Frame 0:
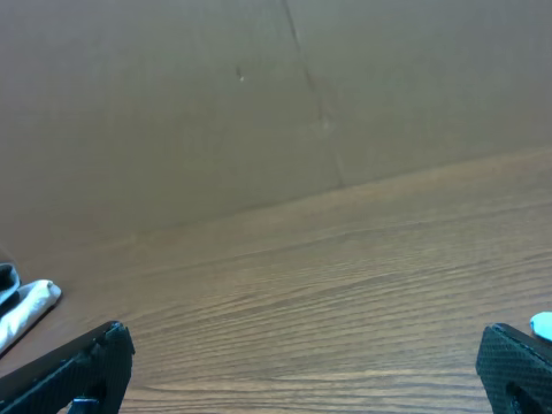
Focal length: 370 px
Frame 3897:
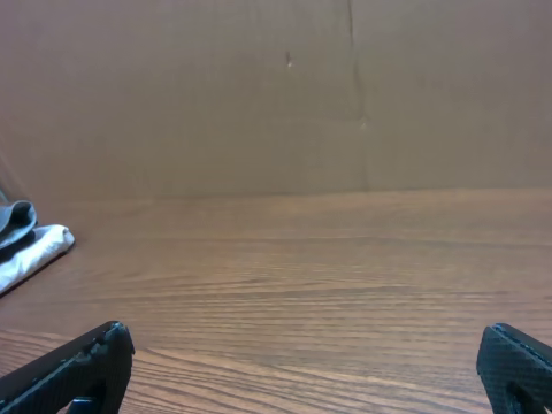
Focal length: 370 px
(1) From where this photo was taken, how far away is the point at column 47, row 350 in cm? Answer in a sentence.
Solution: Its depth is about 41.5 cm.
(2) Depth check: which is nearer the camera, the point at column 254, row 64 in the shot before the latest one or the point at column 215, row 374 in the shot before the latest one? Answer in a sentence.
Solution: It looks like the point at column 215, row 374 in the shot before the latest one is nearer.
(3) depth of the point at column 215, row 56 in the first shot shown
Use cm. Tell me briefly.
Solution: Somewhere near 57.1 cm.
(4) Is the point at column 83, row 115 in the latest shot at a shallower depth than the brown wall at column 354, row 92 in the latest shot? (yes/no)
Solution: No
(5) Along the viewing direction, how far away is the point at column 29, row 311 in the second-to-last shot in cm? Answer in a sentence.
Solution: The camera is 58.3 cm from the point at column 29, row 311 in the second-to-last shot.
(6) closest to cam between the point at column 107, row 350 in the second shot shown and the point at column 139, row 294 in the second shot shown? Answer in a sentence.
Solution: The point at column 107, row 350 in the second shot shown is closer.
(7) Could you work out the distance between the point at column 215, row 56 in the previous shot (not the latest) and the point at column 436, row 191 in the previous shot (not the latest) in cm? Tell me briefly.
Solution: Around 38.4 cm.
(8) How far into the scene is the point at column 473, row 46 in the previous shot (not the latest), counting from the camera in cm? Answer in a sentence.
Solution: The depth is 48.5 cm.
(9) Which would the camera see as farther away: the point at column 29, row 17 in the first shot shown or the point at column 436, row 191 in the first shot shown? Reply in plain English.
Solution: Looks like the point at column 29, row 17 in the first shot shown.
